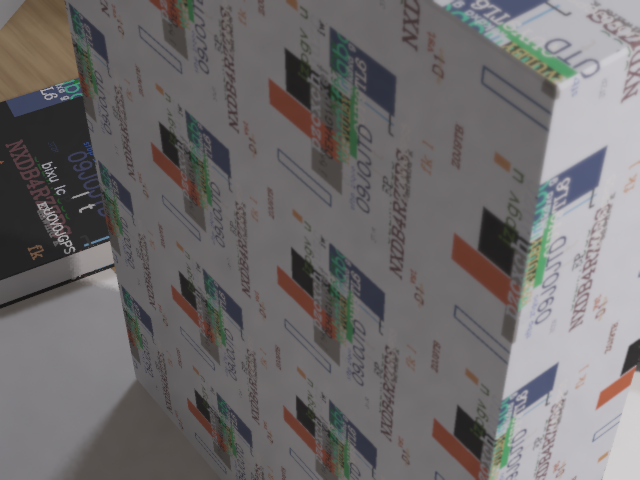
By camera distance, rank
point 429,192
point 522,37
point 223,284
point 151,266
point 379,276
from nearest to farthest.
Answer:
point 522,37 → point 429,192 → point 379,276 → point 223,284 → point 151,266

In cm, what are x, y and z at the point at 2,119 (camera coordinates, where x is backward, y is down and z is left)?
(-61.3, -6.2, 16.3)

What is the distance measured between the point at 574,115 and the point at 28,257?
378 mm

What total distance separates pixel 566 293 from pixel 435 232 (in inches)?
1.22

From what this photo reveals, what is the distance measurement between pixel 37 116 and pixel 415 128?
40.6cm

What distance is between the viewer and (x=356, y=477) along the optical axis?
0.362 metres

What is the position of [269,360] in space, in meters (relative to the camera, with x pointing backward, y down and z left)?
(-0.377, 0.038, 0.016)

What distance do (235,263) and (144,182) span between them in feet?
0.175

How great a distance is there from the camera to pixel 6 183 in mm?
580

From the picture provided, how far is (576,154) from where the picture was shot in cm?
22.3

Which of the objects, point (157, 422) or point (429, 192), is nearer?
point (429, 192)

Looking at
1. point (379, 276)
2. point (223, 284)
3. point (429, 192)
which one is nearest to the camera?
point (429, 192)

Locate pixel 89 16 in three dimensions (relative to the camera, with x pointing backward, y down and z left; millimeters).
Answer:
(-368, -69, 71)

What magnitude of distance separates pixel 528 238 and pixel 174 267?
0.659ft

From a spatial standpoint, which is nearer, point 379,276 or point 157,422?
point 379,276

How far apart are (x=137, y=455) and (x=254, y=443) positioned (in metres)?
0.085

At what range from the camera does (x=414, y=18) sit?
0.229 meters

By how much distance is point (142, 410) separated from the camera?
20.03 inches

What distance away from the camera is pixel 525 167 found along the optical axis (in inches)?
8.74

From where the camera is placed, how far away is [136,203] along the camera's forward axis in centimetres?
41.2

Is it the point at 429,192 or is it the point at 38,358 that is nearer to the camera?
the point at 429,192

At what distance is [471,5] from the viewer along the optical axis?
22.2 cm

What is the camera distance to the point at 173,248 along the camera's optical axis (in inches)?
15.85
